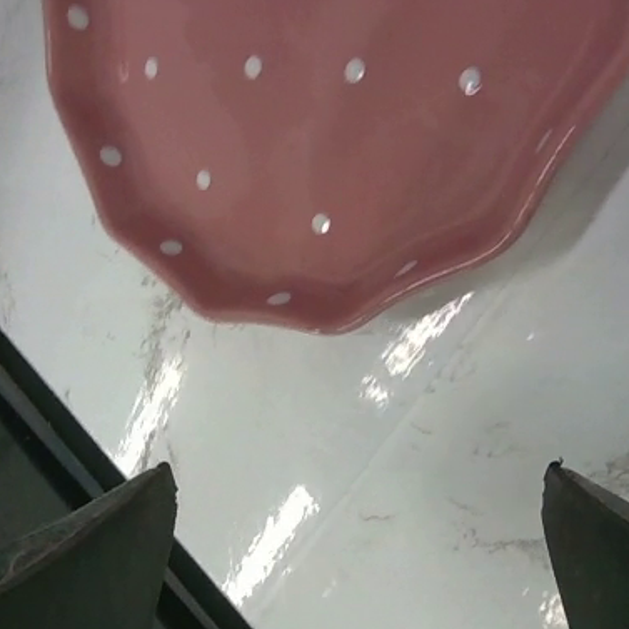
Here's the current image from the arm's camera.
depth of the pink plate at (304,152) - 8 in
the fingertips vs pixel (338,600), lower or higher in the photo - Higher
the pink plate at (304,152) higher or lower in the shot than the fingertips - Higher
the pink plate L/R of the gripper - Left
